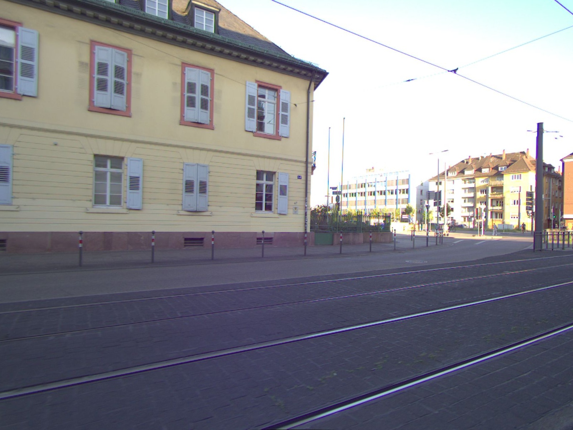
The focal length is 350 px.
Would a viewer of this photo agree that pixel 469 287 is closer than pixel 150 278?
Yes

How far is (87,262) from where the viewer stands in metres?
10.6

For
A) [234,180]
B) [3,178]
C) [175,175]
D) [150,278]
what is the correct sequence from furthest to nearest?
1. [234,180]
2. [175,175]
3. [3,178]
4. [150,278]

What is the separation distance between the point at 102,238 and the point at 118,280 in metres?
6.65

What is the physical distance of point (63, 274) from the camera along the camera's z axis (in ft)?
29.3

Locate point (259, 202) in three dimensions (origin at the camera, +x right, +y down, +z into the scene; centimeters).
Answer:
(-161, -72, 2137)

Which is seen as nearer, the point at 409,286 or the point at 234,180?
the point at 409,286

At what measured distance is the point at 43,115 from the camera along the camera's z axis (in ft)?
42.9

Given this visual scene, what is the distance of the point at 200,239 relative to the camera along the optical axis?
16141mm

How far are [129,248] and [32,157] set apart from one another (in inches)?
180

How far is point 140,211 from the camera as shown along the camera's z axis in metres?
14.8

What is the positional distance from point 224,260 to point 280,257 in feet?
7.20

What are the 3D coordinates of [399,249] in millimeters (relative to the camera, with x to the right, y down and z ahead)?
(5521, 1641, 17048)

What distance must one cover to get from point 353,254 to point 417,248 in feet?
15.4

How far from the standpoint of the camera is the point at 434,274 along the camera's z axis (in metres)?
9.16

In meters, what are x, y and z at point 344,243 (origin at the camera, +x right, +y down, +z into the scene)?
(3.13, 1.50, 18.90)

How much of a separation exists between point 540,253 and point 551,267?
574cm

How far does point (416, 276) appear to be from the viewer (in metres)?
8.62

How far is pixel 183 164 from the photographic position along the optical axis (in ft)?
51.0

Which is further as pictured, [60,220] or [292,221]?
[292,221]

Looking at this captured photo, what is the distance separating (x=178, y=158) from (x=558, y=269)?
14.3 meters

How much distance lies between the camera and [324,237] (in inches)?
771

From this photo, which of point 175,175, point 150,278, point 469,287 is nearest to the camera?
point 469,287
